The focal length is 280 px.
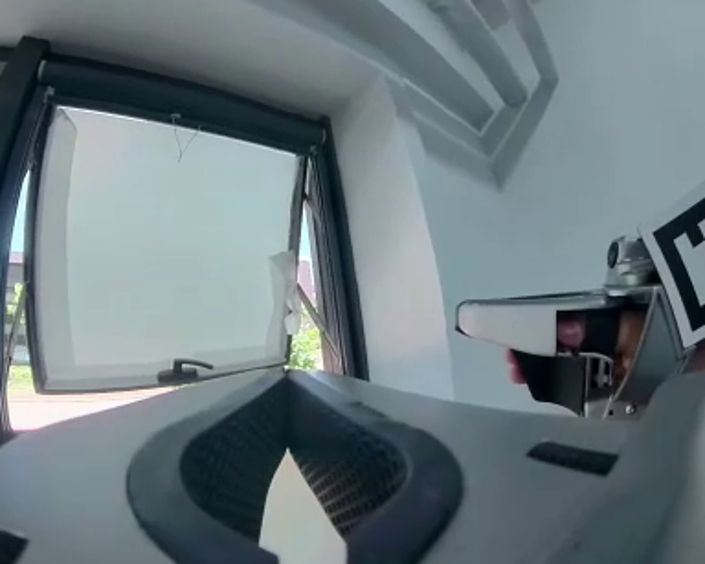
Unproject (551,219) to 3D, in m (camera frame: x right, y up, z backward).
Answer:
(1.045, 0.276, -1.324)

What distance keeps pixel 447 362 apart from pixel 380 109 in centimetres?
69.6

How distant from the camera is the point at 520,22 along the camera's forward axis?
76.8 centimetres

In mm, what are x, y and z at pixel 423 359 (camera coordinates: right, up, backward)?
(173, -189, -694)

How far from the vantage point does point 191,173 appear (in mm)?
664

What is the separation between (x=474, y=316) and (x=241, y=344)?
0.858 metres

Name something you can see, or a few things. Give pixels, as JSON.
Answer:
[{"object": "window", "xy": [171, 250]}]

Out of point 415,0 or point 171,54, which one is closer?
point 171,54

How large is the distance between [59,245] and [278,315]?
0.708 meters

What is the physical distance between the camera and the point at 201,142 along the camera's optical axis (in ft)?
2.157

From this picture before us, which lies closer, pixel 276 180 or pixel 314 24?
pixel 314 24

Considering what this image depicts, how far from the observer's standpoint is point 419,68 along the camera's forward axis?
3.103 ft

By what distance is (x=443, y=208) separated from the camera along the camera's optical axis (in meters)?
0.739

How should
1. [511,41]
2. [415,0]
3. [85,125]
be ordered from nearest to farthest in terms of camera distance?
[85,125]
[415,0]
[511,41]

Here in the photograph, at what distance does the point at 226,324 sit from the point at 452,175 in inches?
39.33

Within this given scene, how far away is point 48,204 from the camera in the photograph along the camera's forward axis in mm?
408

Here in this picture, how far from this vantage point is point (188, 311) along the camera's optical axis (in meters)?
0.746

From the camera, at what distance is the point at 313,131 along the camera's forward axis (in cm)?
81.2
